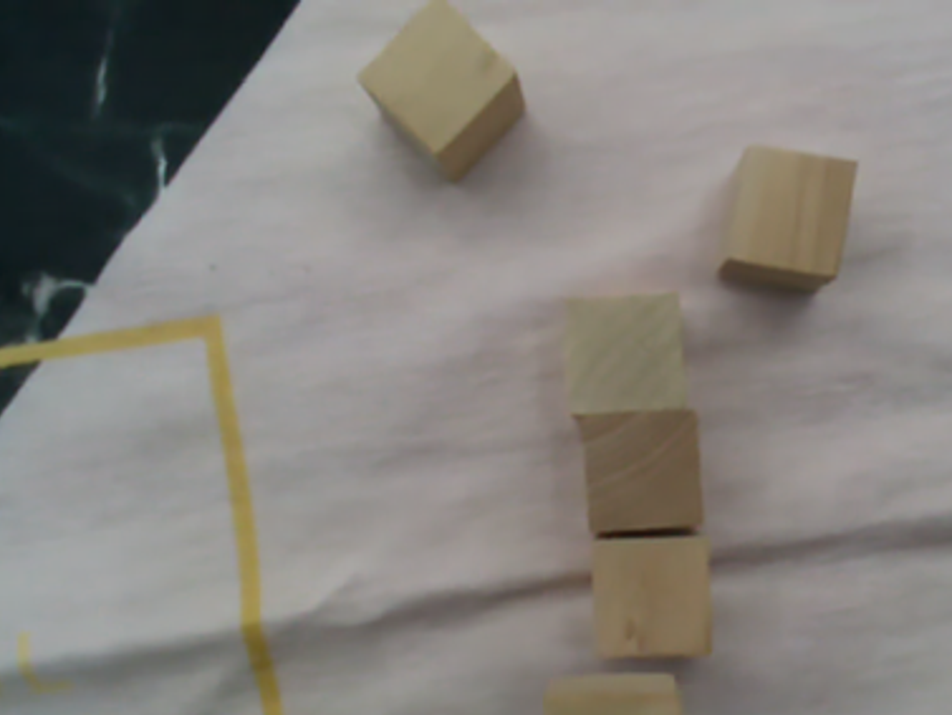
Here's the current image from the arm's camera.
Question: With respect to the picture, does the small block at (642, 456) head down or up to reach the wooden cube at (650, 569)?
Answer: down

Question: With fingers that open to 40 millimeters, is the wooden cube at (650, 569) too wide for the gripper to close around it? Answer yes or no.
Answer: no

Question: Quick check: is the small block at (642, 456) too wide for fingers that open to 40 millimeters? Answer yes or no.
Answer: no

